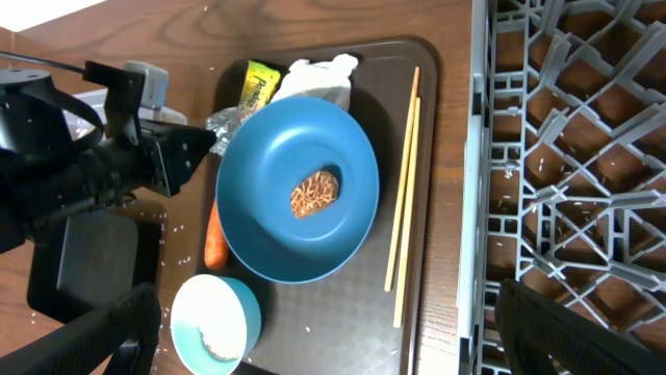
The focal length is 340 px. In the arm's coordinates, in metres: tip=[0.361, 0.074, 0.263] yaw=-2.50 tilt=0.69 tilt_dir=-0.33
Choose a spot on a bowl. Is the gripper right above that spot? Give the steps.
Bowl: at (302, 136)
Where the gripper would land: (446, 251)
Error right in the image: about -0.161 m
Error up in the image: about 0.132 m
Image right, in the arm's axes = (cos(yaw), sin(yaw)) = (cos(-2.50), sin(-2.50)) = (-0.801, -0.598)
Image up, in the arm's axes = (-sin(yaw), cos(yaw)) = (0.598, -0.801)
Move = error right * image right + error up * image up = -0.161 * (-0.801, -0.598) + 0.132 * (0.598, -0.801) = (0.208, -0.009) m
New position = tip + move = (0.361, 0.074) + (0.208, -0.009) = (0.569, 0.065) m
Length of the move = sqrt(0.208^2 + (-0.009)^2) = 0.208 m
Lined up (within 0.02 m)? 0.208 >= 0.02, so no
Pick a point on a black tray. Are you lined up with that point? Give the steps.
Black tray: at (338, 306)
Where the gripper would land: (446, 251)
Error right in the image: about -0.117 m
Error up in the image: about -0.063 m
Image right, in the arm's axes = (cos(yaw), sin(yaw)) = (cos(-2.50), sin(-2.50)) = (-0.801, -0.598)
Image up, in the arm's axes = (-sin(yaw), cos(yaw)) = (0.598, -0.801)
Move = error right * image right + error up * image up = -0.117 * (-0.801, -0.598) + (-0.063) * (0.598, -0.801) = (0.056, 0.120) m
New position = tip + move = (0.361, 0.074) + (0.056, 0.120) = (0.417, 0.194) m
Length of the move = sqrt(0.056^2 + 0.120^2) = 0.132 m
Lined up (within 0.02 m)? 0.132 >= 0.02, so no
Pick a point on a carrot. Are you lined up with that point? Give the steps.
Carrot: at (215, 250)
Where the gripper would land: (446, 251)
Error right in the image: about -0.278 m
Error up in the image: about -0.007 m
Image right, in the arm's axes = (cos(yaw), sin(yaw)) = (cos(-2.50), sin(-2.50)) = (-0.801, -0.598)
Image up, in the arm's axes = (-sin(yaw), cos(yaw)) = (0.598, -0.801)
Move = error right * image right + error up * image up = -0.278 * (-0.801, -0.598) + (-0.007) * (0.598, -0.801) = (0.218, 0.172) m
New position = tip + move = (0.361, 0.074) + (0.218, 0.172) = (0.579, 0.246) m
Length of the move = sqrt(0.218^2 + 0.172^2) = 0.278 m
Lined up (within 0.02 m)? 0.278 >= 0.02, so no
